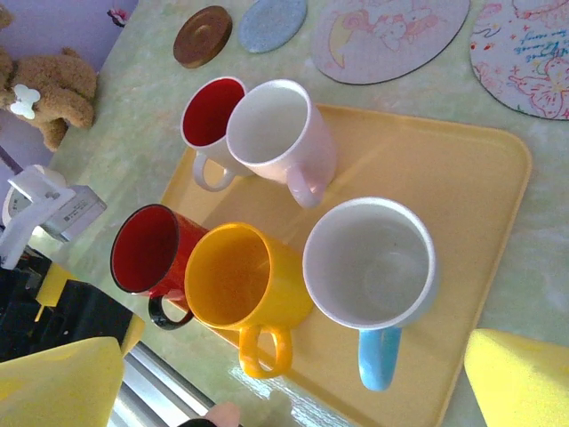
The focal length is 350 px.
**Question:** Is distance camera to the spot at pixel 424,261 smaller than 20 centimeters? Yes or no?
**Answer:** no

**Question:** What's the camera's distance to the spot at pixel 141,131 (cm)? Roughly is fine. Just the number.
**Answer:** 55

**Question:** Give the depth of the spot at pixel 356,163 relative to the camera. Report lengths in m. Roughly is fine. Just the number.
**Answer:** 0.35

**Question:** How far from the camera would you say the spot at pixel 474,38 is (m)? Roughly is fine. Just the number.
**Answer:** 0.34

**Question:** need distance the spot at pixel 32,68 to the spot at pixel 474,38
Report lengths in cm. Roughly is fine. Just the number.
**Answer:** 66

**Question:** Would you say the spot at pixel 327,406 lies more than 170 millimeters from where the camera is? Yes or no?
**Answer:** yes

